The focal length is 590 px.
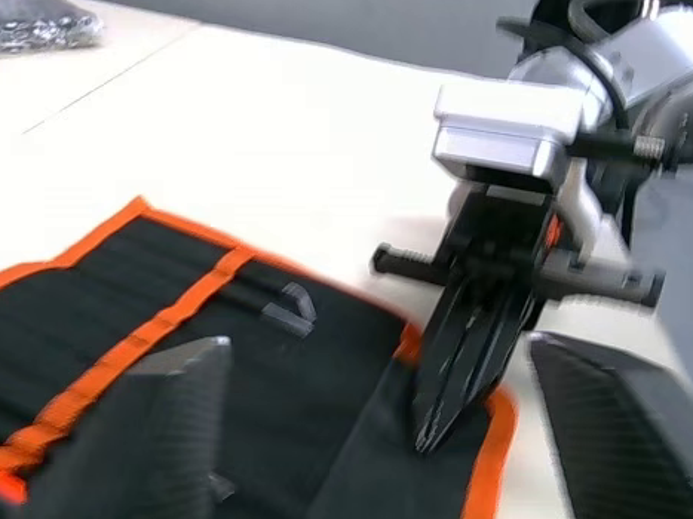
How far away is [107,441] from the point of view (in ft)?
0.202

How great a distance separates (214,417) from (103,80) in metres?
0.465

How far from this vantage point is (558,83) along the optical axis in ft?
0.866

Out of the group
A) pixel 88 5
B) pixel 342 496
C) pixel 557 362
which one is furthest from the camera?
pixel 88 5

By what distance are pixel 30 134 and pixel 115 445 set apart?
383 millimetres

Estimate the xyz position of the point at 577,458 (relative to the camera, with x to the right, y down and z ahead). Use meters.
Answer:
(0.032, 0.027, 0.079)

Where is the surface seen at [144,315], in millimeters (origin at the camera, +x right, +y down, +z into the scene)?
(-85, 23, 244)

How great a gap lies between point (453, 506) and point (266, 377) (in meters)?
0.084

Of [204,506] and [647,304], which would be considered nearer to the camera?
[204,506]

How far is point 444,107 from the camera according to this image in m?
0.201

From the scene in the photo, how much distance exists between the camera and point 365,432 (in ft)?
0.701

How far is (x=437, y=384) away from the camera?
222 millimetres

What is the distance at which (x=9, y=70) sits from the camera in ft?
1.548

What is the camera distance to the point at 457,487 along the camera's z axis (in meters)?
0.200

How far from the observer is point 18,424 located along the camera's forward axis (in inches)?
7.29

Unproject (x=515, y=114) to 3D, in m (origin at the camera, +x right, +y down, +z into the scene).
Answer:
(0.055, -0.047, 0.194)

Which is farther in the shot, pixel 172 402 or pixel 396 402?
pixel 396 402

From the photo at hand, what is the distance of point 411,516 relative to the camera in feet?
0.619

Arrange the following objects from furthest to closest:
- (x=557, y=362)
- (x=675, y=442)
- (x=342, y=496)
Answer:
(x=342, y=496)
(x=557, y=362)
(x=675, y=442)

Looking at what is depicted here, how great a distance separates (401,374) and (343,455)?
0.050m

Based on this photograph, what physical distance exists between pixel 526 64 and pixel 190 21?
0.510m

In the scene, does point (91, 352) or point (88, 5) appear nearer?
point (91, 352)

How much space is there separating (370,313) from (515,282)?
0.232ft
